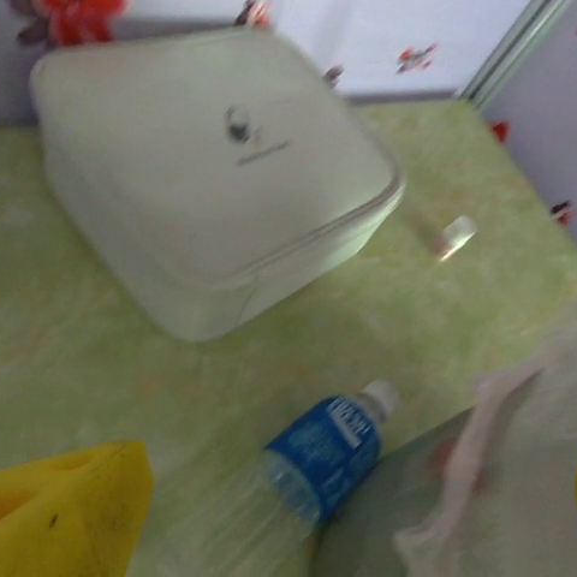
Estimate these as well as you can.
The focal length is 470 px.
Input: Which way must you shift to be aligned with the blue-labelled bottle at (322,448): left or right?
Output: In the photo, the blue-labelled bottle at (322,448) is found to the left of the gripper.
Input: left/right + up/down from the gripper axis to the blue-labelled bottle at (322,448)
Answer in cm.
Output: To center the blue-labelled bottle at (322,448) on the tool axis, the gripper moves 2.8cm left and 18.2cm down.
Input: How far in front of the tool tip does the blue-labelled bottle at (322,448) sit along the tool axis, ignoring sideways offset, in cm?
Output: The forward offset of the blue-labelled bottle at (322,448) from the gripper's fingertips along the approach axis is 16.0cm.
